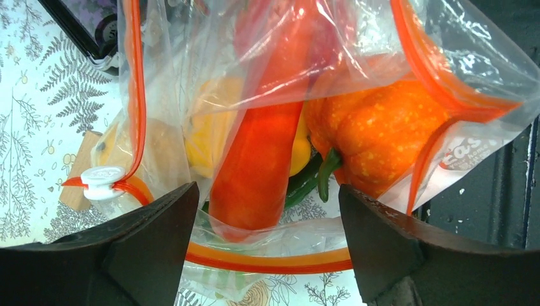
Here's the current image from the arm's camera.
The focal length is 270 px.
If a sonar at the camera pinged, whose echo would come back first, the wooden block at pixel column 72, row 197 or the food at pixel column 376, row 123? The food
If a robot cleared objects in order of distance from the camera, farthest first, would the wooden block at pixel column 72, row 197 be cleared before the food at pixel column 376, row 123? Yes
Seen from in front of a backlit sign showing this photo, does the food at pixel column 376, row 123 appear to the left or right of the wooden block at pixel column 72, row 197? Right
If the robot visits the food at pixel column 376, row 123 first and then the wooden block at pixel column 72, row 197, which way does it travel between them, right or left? Left
